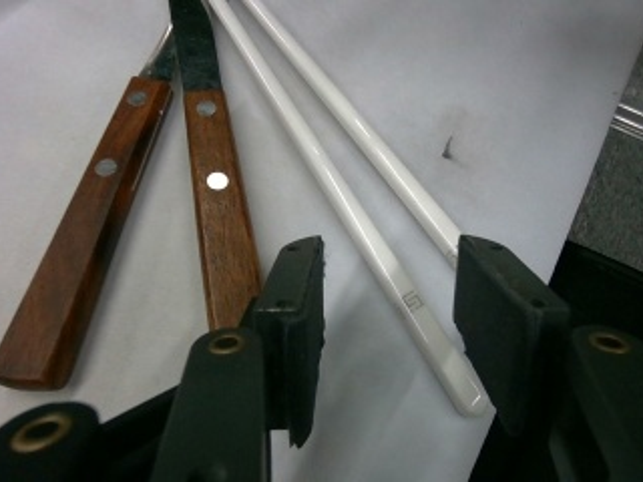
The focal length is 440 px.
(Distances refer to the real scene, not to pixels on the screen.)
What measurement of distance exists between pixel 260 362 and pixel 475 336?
0.047 metres

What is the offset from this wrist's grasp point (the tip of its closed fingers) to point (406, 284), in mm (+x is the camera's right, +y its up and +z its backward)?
(5, -4, -6)

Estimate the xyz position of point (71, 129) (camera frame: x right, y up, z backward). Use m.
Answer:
(-0.083, 0.037, -0.152)

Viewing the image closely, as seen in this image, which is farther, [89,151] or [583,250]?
[583,250]

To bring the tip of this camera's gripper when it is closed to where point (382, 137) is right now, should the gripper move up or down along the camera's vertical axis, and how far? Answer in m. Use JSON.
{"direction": "up", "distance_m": 0.043}

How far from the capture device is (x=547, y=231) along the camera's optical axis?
0.132 m

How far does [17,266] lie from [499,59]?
17.6cm

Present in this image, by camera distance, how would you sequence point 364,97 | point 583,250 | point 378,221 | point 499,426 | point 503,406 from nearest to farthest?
1. point 503,406
2. point 499,426
3. point 378,221
4. point 364,97
5. point 583,250

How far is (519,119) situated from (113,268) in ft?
0.464

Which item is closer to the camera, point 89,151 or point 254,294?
point 254,294

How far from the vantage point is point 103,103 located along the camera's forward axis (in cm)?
15.6

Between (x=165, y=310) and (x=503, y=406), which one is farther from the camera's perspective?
(x=165, y=310)

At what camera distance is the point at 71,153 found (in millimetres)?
148

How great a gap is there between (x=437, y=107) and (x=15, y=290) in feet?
0.470

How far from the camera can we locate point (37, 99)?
0.158 metres

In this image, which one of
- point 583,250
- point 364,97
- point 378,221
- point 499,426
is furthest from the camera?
point 583,250

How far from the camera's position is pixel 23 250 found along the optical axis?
0.134 metres

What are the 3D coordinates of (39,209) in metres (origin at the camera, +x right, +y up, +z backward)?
(-0.086, 0.010, -0.139)

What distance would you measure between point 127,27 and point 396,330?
0.497 feet

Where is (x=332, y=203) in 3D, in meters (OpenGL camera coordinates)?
(0.004, 0.012, -0.137)

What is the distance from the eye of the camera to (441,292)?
0.124m

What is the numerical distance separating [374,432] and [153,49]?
152mm

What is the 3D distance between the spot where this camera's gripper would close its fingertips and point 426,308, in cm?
1.5

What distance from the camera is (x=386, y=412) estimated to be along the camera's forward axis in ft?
0.365

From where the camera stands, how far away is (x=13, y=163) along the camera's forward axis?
0.480 feet

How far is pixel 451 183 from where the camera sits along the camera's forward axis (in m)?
0.140

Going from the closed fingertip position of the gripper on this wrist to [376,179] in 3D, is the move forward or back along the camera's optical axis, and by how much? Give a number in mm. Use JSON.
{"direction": "forward", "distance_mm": 29}
